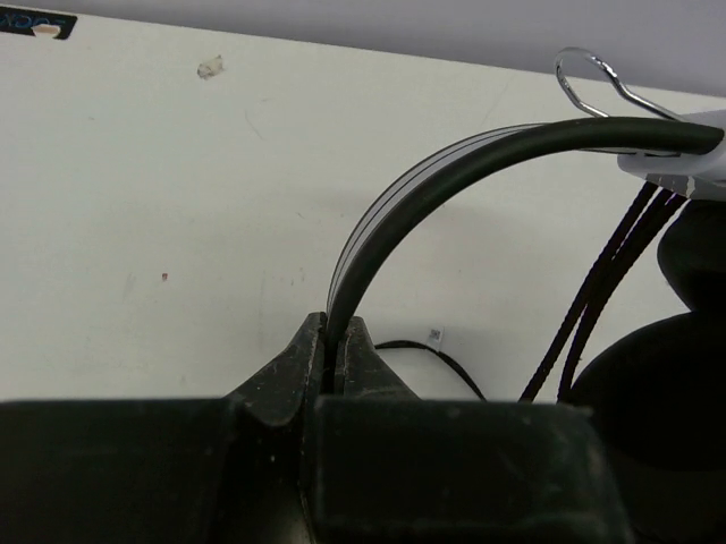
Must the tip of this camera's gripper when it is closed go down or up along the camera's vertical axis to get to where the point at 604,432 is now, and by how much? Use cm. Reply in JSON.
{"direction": "down", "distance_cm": 4.0}

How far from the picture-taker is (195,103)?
16.91 inches

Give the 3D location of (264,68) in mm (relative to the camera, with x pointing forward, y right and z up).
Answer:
(448, -91, 210)

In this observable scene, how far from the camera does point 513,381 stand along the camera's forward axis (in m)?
0.343

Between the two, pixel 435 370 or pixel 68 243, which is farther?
pixel 68 243

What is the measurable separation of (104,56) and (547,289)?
0.484 metres

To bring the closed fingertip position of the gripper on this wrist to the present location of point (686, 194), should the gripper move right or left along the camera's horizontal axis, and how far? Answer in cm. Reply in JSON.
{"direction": "right", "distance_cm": 10.2}

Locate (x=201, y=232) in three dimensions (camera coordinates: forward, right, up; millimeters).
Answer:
(381, -131, 37)

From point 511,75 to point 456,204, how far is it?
0.549 feet

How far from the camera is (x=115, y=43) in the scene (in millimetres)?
454

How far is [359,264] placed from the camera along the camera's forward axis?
0.117 metres

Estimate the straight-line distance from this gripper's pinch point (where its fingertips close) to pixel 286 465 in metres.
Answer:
0.098

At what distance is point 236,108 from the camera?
0.429m

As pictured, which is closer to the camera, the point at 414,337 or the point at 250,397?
the point at 250,397

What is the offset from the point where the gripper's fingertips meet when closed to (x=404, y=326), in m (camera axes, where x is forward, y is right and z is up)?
(0.207, 0.045, -0.024)

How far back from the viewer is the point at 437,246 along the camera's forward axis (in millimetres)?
382

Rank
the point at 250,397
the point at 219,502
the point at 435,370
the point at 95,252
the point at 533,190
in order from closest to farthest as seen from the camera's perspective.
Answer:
the point at 219,502, the point at 250,397, the point at 435,370, the point at 95,252, the point at 533,190

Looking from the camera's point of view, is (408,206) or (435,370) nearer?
(408,206)

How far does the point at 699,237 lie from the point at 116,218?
1.314 ft

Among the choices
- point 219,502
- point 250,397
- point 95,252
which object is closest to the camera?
point 219,502

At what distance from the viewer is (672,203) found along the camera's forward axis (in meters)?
0.147

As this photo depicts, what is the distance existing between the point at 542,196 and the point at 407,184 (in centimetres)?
32.0

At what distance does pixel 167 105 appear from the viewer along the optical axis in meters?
0.428

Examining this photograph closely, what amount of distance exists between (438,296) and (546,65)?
11.19 inches

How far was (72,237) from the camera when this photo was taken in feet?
1.232

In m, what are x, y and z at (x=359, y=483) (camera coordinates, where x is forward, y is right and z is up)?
(0.031, 0.000, -0.014)

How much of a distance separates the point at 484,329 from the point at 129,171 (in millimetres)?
340
